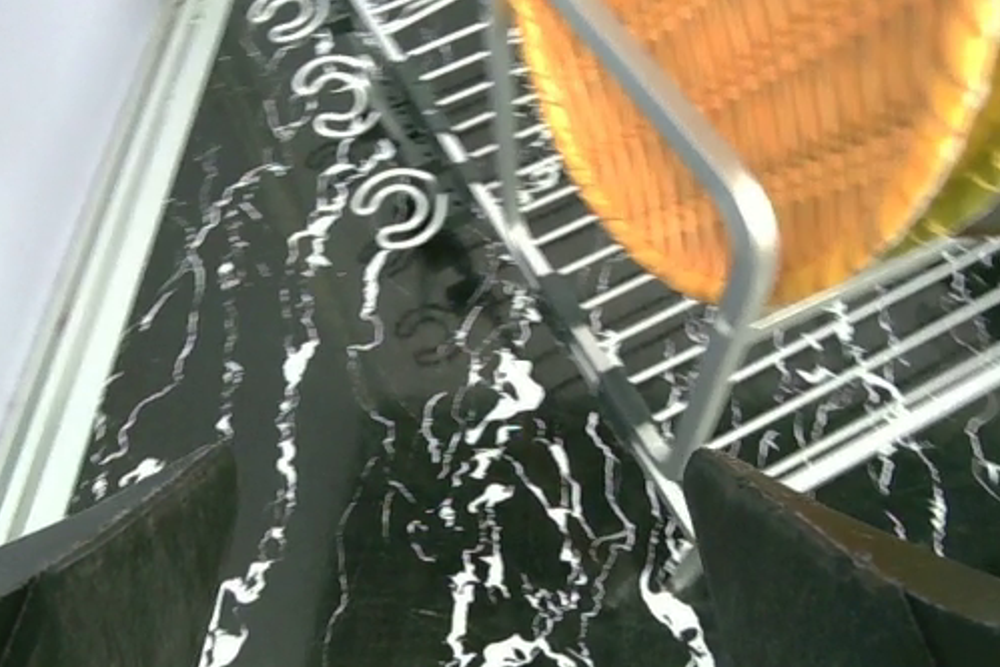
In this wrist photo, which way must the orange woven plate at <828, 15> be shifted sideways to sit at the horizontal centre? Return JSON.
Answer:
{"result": "left"}
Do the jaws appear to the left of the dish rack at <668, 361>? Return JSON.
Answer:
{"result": true}
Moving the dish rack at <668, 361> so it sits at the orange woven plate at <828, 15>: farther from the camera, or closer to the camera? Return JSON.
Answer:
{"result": "closer"}
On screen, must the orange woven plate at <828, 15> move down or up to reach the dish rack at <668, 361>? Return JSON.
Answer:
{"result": "down"}
